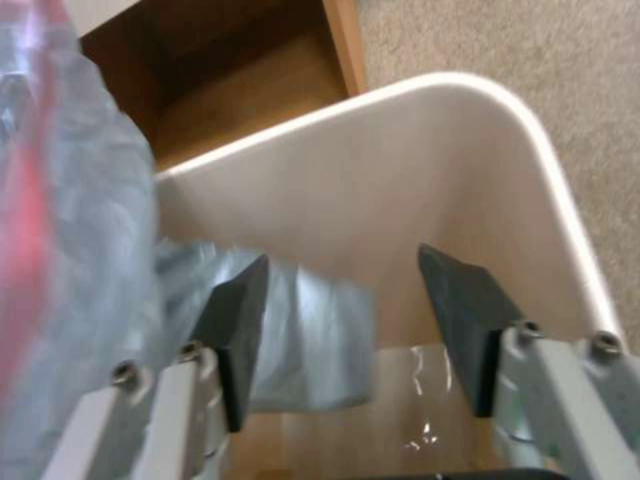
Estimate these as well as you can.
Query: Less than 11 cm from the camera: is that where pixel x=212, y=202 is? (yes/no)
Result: No.
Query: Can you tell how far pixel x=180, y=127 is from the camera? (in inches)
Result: 22.9
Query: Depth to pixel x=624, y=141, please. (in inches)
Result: 15.6
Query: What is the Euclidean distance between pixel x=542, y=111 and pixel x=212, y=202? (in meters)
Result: 0.452
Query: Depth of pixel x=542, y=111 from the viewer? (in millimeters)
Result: 445
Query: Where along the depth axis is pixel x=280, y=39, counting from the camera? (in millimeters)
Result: 579
